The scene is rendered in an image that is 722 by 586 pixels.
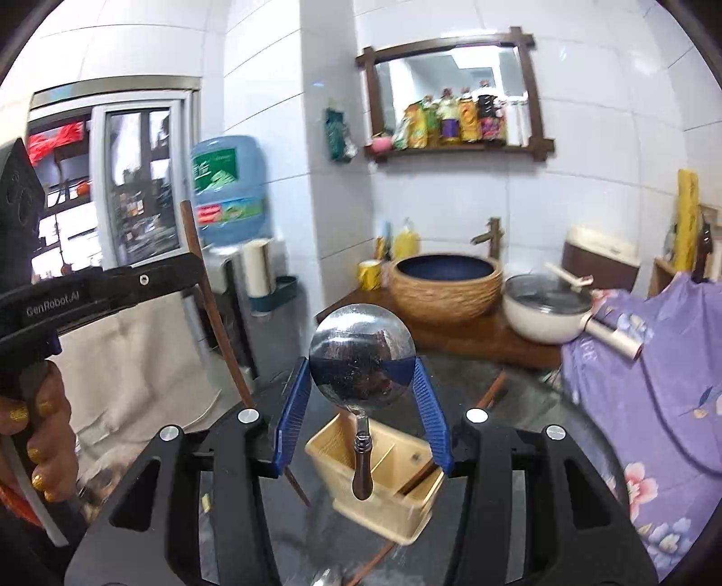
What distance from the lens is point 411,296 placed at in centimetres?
78.7

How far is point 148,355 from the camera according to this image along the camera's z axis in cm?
83.7

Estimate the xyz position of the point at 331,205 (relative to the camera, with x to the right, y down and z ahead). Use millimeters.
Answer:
(-106, -312, 973)

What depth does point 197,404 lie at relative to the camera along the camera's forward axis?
104.4 centimetres

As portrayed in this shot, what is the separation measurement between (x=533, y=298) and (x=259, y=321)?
34.31 inches

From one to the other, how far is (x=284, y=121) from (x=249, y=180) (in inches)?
9.72

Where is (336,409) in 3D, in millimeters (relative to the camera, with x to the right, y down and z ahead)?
(-48, 239, 524)

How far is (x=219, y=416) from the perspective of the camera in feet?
3.76

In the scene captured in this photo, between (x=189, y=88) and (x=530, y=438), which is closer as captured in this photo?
(x=530, y=438)

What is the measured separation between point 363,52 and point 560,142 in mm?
924

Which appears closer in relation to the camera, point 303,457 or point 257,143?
point 303,457

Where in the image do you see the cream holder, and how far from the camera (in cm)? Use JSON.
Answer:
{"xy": [384, 473], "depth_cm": 27.0}

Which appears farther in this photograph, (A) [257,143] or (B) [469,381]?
(A) [257,143]

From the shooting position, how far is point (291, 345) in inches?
43.99

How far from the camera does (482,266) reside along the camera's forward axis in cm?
91.1

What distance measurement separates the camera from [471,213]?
1.01 m

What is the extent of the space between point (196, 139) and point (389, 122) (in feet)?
2.76

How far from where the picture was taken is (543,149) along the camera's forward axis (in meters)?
0.73
